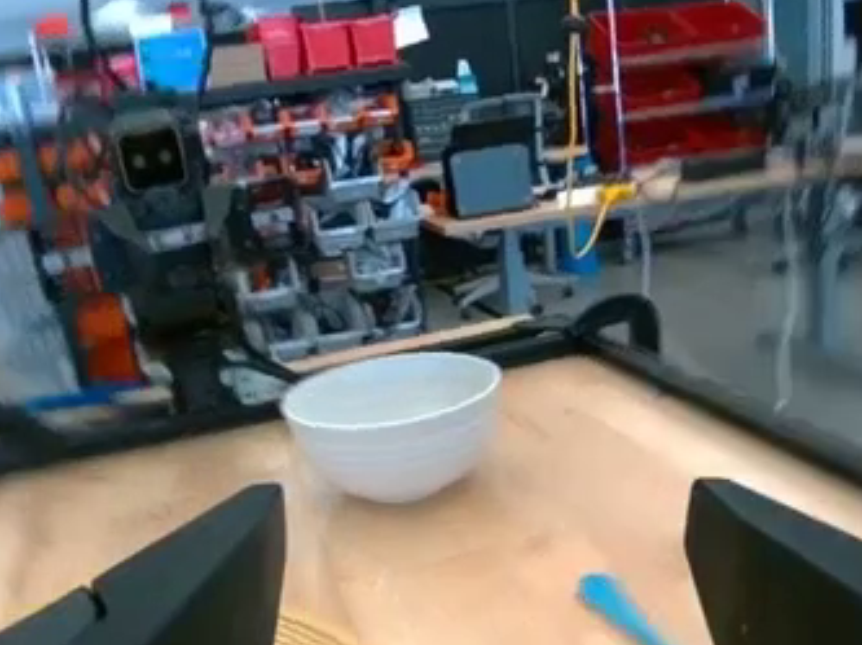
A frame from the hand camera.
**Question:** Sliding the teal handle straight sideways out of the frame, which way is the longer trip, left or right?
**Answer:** Left.

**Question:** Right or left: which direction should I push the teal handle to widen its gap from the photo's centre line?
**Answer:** Right.

